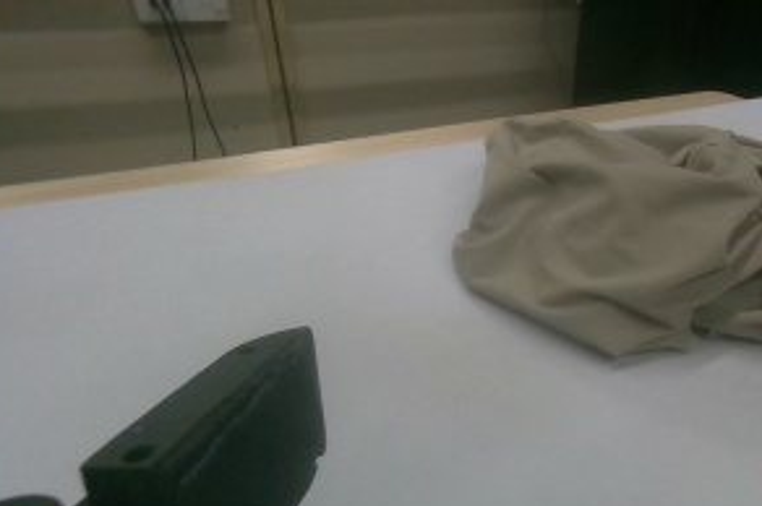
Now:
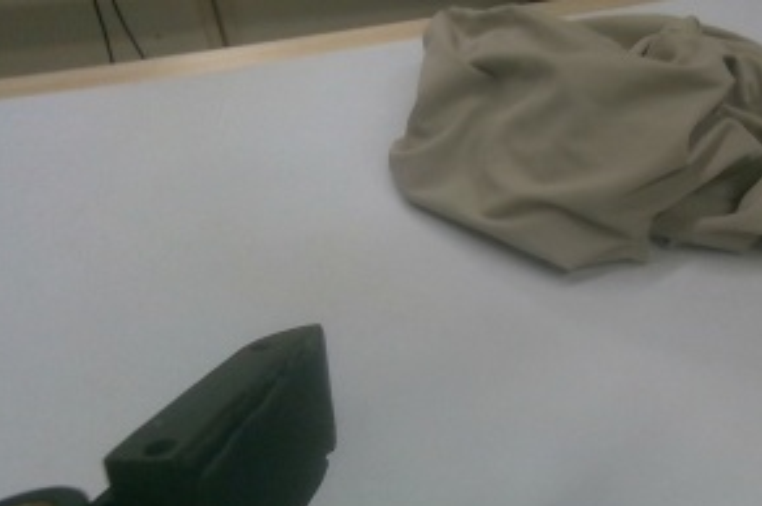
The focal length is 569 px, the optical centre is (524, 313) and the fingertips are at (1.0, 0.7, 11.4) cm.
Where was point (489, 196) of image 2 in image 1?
[544, 287]
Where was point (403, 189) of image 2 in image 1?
[464, 277]
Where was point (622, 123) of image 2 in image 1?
[666, 226]
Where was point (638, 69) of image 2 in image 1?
[680, 179]
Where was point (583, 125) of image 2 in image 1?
[631, 226]
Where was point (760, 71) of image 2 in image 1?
out of view
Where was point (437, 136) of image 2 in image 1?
[497, 232]
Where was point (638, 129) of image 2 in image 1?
[680, 231]
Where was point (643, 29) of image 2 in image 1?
[683, 139]
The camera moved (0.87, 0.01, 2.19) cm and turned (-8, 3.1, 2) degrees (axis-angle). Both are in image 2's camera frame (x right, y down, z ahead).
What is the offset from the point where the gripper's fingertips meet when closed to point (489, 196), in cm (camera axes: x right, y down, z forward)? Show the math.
Same point in image 1: (544, 287)
Lens distortion: small
With the camera's turn undone = (544, 287) rotated by (8, -3.1, -2) degrees = (511, 206)
Shift in x = 511 - 489 = 22 px
Pixels from centre = 511 - 524 = -13 px
Depth = (focal length · move right - pixels from centre · move ahead) / shift = (569 · 0.87 - (-13) · 2.19) / 22 = (495.03 - (-28.47)) / 22 = 523.5 / 22 = 23.8 cm
Right of the camera = (x - centre x) · depth / focal length = (489 - 524) · 23.8 / 569 = -1.5 cm
Down from the camera = (y - centre y) · depth / focal length = (196 - 313) · 23.8 / 569 = -4.9 cm
From the fingertips = (right, down, depth) - fingertips = (-1.5, -4.9, 23.8) - (1.0, 0.7, 11.4) = (-2.5, -5.6, 12.4) cm
Is that point where the fingertips would close? no
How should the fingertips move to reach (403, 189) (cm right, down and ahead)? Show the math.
Same point in image 1: (464, 277)
Lens distortion: small
With the camera's turn undone = (464, 277) rotated by (8, -3.1, -2) degrees = (429, 198)
Shift in x = 429 - 403 = 26 px
Pixels from centre = 429 - 524 = -95 px
Depth = (focal length · move right - pixels from centre · move ahead) / shift = (569 · 0.87 - (-95) · 2.19) / 26 = (495.03 - (-208.05)) / 26 = 703.08 / 26 = 27.0 cm
Right of the camera = (x - centre x) · depth / focal length = (403 - 524) · 27.0 / 569 = -5.7 cm
Down from the camera = (y - centre y) · depth / focal length = (189 - 313) · 27.0 / 569 = -5.9 cm
From the fingertips = (right, down, depth) - fingertips = (-5.7, -5.9, 27.0) - (1.0, 0.7, 11.4) = (-6.7, -6.6, 15.6) cm
Is that point where the fingertips would close? no
